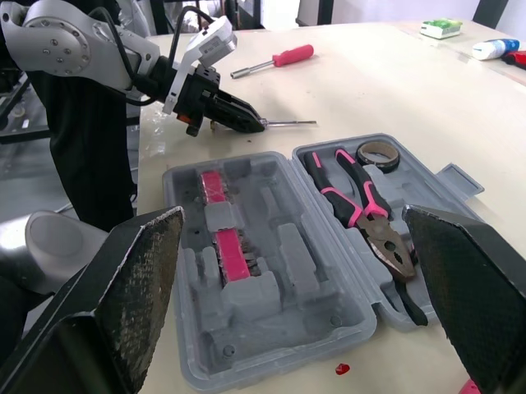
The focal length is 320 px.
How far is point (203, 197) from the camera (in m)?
0.281
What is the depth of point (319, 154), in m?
0.329
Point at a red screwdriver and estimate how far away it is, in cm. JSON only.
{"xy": [304, 52], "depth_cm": 55.4}
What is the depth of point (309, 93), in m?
0.476
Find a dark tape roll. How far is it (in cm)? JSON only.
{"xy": [370, 149], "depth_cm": 33.8}
